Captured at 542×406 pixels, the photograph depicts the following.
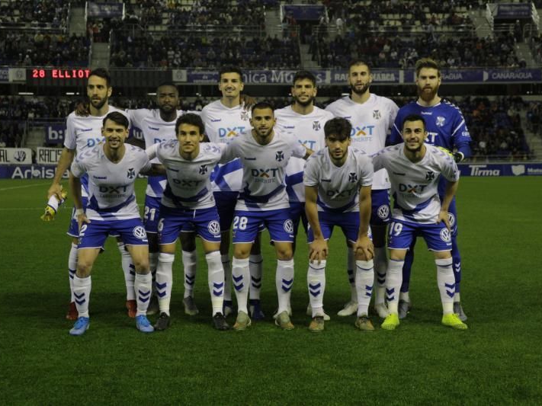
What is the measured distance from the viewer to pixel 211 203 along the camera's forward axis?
23.6ft

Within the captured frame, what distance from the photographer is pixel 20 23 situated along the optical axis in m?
43.9

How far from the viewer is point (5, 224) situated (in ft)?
53.2

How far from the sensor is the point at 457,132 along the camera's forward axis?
731 cm

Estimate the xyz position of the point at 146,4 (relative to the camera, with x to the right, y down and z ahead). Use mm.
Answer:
(-8283, -13266, 47469)

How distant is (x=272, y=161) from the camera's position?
7.01 metres

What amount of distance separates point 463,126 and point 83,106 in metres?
3.99

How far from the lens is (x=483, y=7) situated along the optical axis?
49259 millimetres

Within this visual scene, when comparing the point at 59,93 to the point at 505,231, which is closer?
the point at 505,231

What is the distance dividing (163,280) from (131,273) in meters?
0.76

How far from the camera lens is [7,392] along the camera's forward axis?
16.1 ft

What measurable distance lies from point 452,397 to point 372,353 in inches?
45.2

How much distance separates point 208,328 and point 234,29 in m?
41.0

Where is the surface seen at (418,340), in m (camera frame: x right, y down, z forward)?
(1.31, 1.22, 6.26)

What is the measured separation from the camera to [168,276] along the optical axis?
7019mm

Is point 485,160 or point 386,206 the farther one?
point 485,160

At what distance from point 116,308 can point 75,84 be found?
103 feet

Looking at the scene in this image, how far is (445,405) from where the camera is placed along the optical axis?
4590 millimetres

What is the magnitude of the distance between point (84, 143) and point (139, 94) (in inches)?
1392

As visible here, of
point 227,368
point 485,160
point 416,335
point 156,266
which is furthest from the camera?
point 485,160

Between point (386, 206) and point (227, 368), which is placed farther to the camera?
point (386, 206)

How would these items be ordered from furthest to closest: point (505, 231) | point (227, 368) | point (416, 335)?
point (505, 231), point (416, 335), point (227, 368)

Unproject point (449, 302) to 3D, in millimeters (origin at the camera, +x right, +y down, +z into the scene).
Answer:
(1741, 967, 6905)
